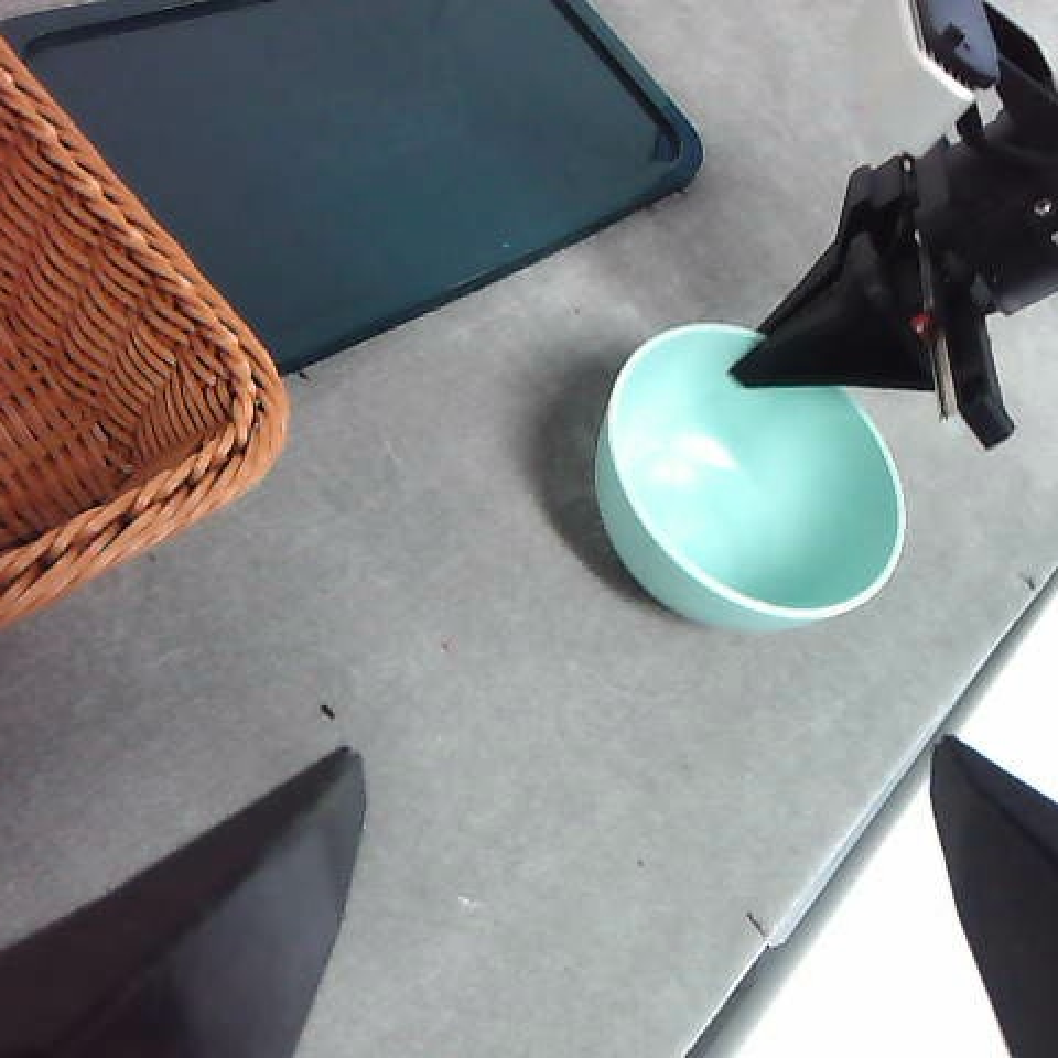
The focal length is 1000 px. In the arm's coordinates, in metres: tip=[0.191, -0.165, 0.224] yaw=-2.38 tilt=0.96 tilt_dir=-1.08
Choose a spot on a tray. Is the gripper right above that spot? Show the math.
Tray: at (351, 155)
Where the gripper would land: (397, 986)
Offset right in the image ≈ -0.061 m
Offset up in the image ≈ 0.300 m
Image right, in the arm's axes = (cos(yaw), sin(yaw)) = (cos(-2.38), sin(-2.38)) = (-0.724, -0.690)
Image up, in the arm's axes = (-sin(yaw), cos(yaw)) = (0.690, -0.724)
Move = offset right × image right + offset up × image up = -0.061 × (-0.724, -0.690) + 0.300 × (0.690, -0.724) = (0.251, -0.175) m
Goal = tip + move = (0.191, -0.165) + (0.251, -0.175) = (0.442, -0.340) m
Distance to move = √(0.251² + (-0.175)²) = 0.306 m
Lined up (within 0.02 m)? 0.306 ≥ 0.02, so no
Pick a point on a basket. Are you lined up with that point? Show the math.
Basket: at (62, 333)
Where the gripper would land: (397, 986)
Offset right in the image ≈ -0.128 m
Offset up in the image ≈ 0.170 m
Image right, in the arm's axes = (cos(yaw), sin(yaw)) = (cos(-2.38), sin(-2.38)) = (-0.724, -0.690)
Image up, in the arm's axes = (-sin(yaw), cos(yaw)) = (0.690, -0.724)
Move = offset right × image right + offset up × image up = -0.128 × (-0.724, -0.690) + 0.170 × (0.690, -0.724) = (0.210, -0.035) m
Goal = tip + move = (0.191, -0.165) + (0.210, -0.035) = (0.401, -0.200) m
Distance to move = √(0.210² + (-0.035)²) = 0.213 m
Lined up (within 0.02 m)? 0.213 ≥ 0.02, so no
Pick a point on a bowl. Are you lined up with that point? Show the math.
Bowl: at (750, 472)
Where the gripper would land: (397, 986)
Offset right in the image ≈ 0.118 m
Offset up in the image ≈ 0.199 m
Image right, in the arm's axes = (cos(yaw), sin(yaw)) = (cos(-2.38), sin(-2.38)) = (-0.724, -0.690)
Image up, in the arm's axes = (-sin(yaw), cos(yaw)) = (0.690, -0.724)
Move = offset right × image right + offset up × image up = 0.118 × (-0.724, -0.690) + 0.199 × (0.690, -0.724) = (0.052, -0.225) m
Goal = tip + move = (0.191, -0.165) + (0.052, -0.225) = (0.243, -0.390) m
Distance to move = √(0.052² + (-0.225)²) = 0.231 m
Lined up (within 0.02 m)? 0.231 ≥ 0.02, so no
